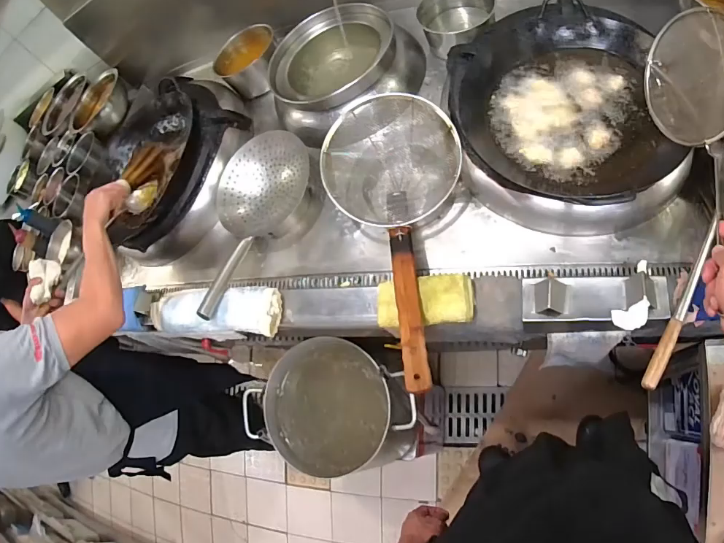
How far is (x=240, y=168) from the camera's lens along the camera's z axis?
1033 mm

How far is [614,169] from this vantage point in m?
0.666

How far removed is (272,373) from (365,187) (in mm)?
473

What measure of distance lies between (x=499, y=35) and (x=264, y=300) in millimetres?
697

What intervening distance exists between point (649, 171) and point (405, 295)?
0.478 meters

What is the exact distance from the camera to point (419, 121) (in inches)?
34.66

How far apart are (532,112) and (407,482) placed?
3.989 feet

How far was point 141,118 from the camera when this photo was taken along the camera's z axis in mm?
1178

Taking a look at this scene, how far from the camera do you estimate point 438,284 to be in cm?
74.6

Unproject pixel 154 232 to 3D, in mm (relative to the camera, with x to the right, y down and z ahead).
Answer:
(-537, -104, 1058)

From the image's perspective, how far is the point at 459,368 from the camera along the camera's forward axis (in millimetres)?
1433

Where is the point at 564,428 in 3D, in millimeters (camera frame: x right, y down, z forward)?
(612, 490, 1224)

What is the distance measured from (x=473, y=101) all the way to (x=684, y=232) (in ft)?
1.558

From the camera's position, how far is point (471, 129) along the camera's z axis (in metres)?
0.755

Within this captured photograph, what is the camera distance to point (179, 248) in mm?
1143

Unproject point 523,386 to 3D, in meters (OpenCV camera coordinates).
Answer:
(0.518, 0.379, 1.364)

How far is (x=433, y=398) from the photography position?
143.0 cm
